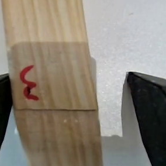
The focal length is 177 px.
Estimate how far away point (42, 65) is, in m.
0.083
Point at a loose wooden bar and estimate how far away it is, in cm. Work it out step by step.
Location: (47, 31)
Endpoints: (7, 48), (87, 39)
Span in pixels = √((87 - 7)² + (48 - 39)²) = 81 px
True span ≈ 3.9 cm
Distance from the camera = focal length · true span / span in pixels = 177 · 3.9 / 81 = 8.5 cm
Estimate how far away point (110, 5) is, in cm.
10.7
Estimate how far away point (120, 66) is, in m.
0.103
